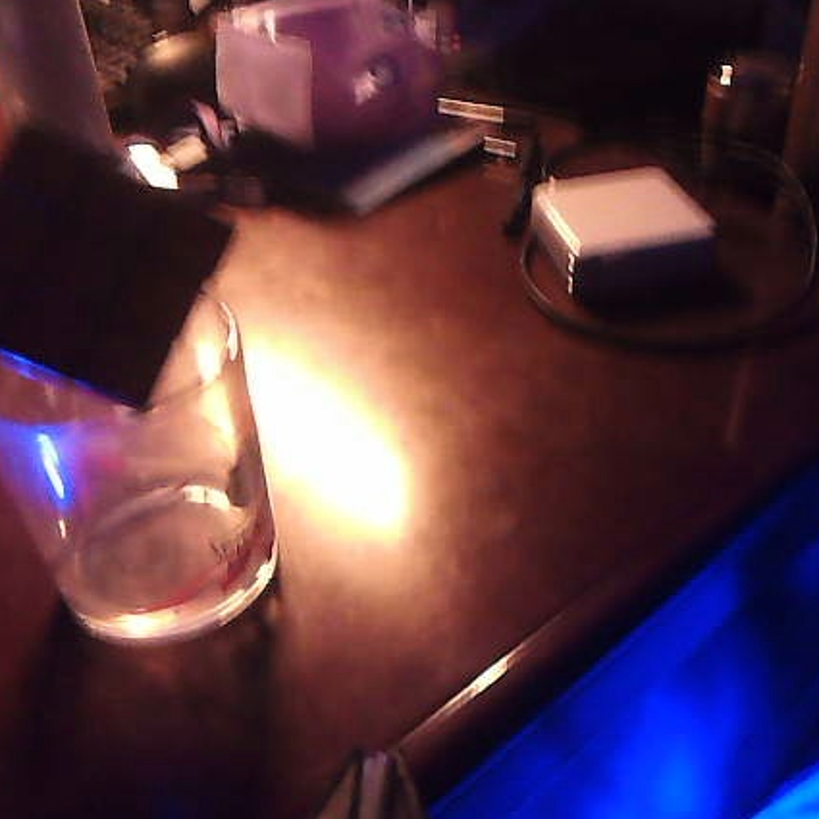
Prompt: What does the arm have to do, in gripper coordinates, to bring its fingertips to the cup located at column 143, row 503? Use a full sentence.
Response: Go 8.4 cm to the left, 7.0 cm down and 14.0 cm forward.

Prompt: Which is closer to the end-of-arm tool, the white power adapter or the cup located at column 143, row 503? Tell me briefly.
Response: The cup is nearer.

